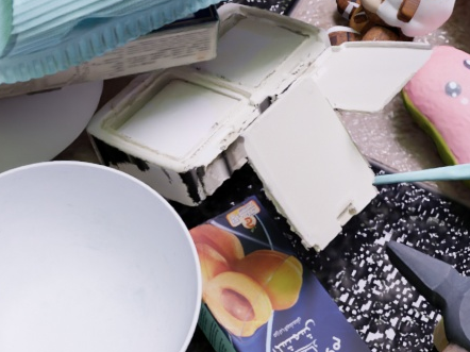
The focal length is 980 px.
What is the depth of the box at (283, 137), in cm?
56.8
